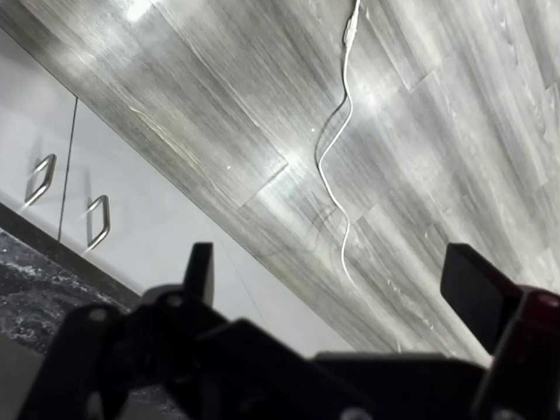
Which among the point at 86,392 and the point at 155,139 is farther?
the point at 155,139

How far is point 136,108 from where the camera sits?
1.118 metres

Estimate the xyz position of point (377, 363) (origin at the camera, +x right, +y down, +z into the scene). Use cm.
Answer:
(2.1, 3.4, 9.6)

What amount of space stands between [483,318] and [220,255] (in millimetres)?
1025

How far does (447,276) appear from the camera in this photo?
16.9 cm

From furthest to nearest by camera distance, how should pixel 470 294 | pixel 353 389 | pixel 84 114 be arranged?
pixel 84 114
pixel 470 294
pixel 353 389

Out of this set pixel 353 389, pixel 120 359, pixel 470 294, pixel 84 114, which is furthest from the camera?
pixel 84 114

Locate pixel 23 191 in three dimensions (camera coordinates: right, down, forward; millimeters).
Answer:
(-268, -20, 428)

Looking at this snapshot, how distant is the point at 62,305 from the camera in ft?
1.313

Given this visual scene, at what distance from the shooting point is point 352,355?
0.100 metres

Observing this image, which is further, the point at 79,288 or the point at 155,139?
the point at 155,139

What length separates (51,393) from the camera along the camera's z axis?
80 mm

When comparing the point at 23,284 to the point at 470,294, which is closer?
the point at 470,294

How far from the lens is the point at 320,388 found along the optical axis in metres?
0.076

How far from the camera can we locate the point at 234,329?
0.313 ft

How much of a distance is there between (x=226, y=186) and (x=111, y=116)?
0.405 metres

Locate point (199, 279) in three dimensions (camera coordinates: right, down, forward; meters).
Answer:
(-0.024, 0.021, 0.128)

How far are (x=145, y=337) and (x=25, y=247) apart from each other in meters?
0.314

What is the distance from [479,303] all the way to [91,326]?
117 mm

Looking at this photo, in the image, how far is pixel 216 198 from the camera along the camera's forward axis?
1342 mm

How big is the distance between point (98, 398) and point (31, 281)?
34.8 cm

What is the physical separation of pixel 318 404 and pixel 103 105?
3.766 ft

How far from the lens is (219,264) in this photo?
110.4 cm
